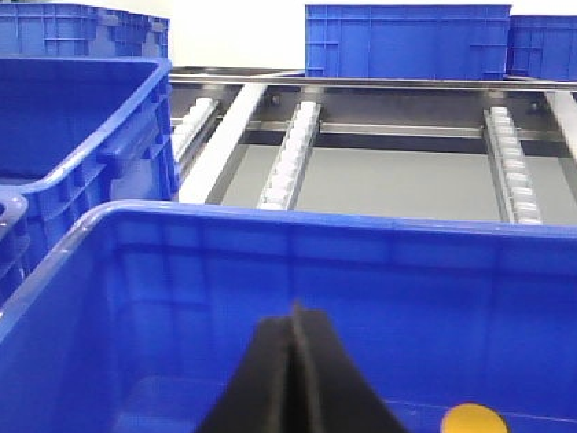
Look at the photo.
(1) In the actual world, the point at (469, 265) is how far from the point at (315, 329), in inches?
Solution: roughly 14.6 inches
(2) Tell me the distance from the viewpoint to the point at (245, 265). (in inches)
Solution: 19.3 inches, roughly.
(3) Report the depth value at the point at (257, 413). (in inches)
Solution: 3.3 inches from the camera.
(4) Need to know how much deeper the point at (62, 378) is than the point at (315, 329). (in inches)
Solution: 13.0 inches more distance.
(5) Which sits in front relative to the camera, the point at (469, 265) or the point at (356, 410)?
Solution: The point at (356, 410) is nearer.
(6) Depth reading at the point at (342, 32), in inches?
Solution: Roughly 58.0 inches from the viewpoint.
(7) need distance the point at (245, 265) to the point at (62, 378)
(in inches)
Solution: The distance is about 5.6 inches.
